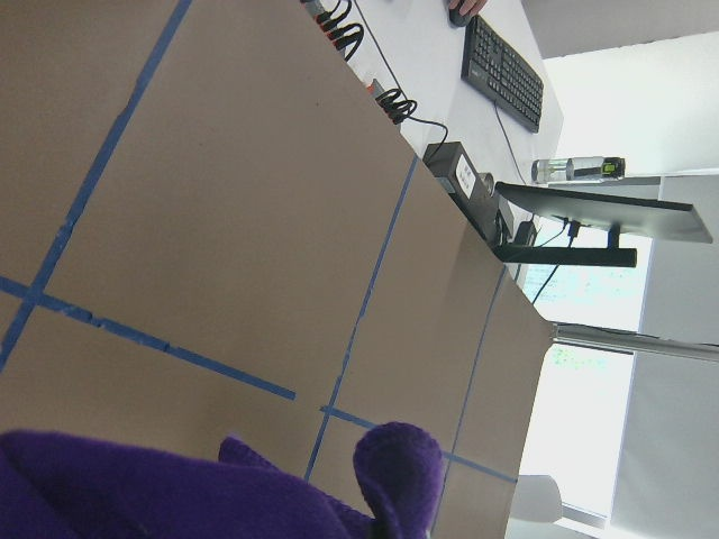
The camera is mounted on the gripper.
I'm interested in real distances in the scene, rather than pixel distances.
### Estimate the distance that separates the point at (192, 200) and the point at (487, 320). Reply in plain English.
The estimated distance from the point at (487, 320) to the point at (192, 200) is 72.8 cm.

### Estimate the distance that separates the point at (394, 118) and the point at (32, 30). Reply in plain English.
The estimated distance from the point at (32, 30) to the point at (394, 118) is 54.4 cm.

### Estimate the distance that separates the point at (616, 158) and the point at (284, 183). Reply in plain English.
The estimated distance from the point at (284, 183) to the point at (616, 158) is 109.7 cm.

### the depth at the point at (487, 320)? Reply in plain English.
The point at (487, 320) sits 107.1 cm from the camera.

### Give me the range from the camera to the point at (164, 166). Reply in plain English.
The distance from the camera to the point at (164, 166) is 47.5 cm.

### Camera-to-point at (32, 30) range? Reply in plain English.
Looking through the camera, the point at (32, 30) is about 38.2 cm away.

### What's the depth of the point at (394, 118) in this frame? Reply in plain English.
The depth of the point at (394, 118) is 83.2 cm.

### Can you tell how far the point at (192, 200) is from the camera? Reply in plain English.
The point at (192, 200) appears at a camera distance of 50.2 cm.

